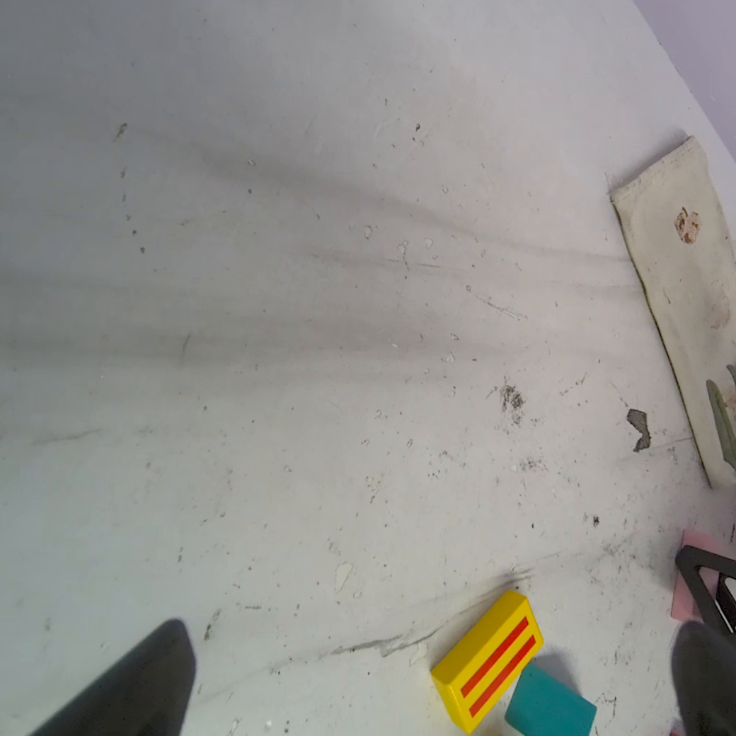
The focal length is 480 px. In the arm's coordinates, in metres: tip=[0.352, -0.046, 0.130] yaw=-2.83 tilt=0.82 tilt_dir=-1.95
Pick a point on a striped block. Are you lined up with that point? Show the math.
Striped block: pixel (487, 662)
Going straight down, the gripper lands at: (267, 549)
Error right in the image ≈ 0.102 m
Error up in the image ≈ -0.058 m
Image right, in the arm's axes = (cos(yaw), sin(yaw)) = (cos(-2.83), sin(-2.83)) = (-0.952, -0.307)
Image up, in the arm's axes = (-sin(yaw), cos(yaw)) = (0.307, -0.952)
Move = error right · image right + error up · image up = 0.102 · (-0.952, -0.307) + (-0.058) · (0.307, -0.952) = (-0.115, 0.024) m
Target = tip + move = (0.352, -0.046) + (-0.115, 0.024) = (0.237, -0.022) m
Length of the move = √((-0.115)² + 0.024²) = 0.117 m
Lined up (within 0.02 m)? 0.117 ≥ 0.02, so no
